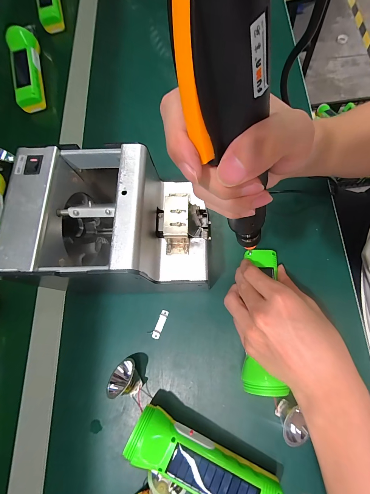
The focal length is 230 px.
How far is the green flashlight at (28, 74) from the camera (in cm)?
44.2
